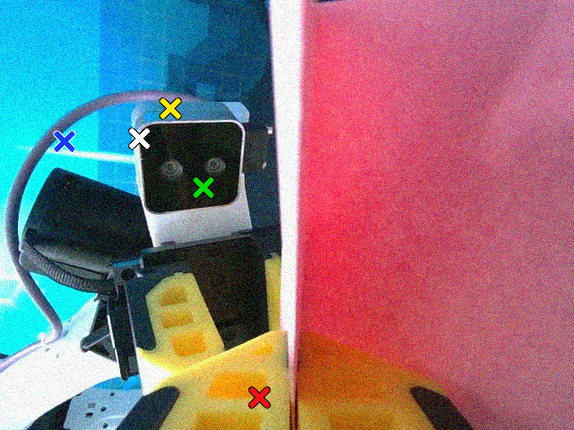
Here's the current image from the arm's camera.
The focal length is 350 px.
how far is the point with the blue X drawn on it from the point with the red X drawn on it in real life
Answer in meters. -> 0.646 m
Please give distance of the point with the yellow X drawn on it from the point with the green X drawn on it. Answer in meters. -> 0.036 m
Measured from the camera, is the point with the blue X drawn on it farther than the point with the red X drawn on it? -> yes
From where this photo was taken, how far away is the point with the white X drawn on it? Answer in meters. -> 0.134 m
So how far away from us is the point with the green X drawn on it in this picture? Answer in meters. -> 0.159 m
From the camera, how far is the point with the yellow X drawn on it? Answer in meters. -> 0.145 m
